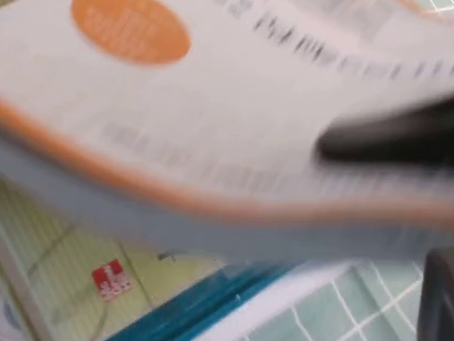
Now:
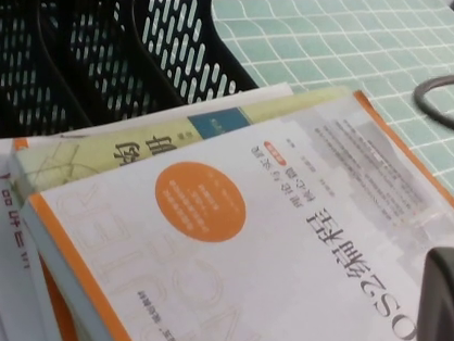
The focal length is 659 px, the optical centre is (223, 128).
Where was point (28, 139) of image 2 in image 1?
out of view
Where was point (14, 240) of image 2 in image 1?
out of view
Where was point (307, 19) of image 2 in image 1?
out of view
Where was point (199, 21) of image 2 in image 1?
out of view
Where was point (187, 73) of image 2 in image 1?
out of view
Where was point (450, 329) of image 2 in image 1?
on the gripper
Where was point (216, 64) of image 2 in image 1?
out of view
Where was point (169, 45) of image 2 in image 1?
out of view
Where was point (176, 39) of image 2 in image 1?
out of view
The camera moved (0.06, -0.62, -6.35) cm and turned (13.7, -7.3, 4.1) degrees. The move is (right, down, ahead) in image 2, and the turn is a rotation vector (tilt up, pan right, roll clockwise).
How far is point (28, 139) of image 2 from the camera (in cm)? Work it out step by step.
In image 1: out of view, so can't triangulate
Estimated depth ≈ 37.9 cm
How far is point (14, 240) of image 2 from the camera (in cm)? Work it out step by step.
In image 1: out of view, so can't triangulate
Estimated depth ≈ 35.3 cm
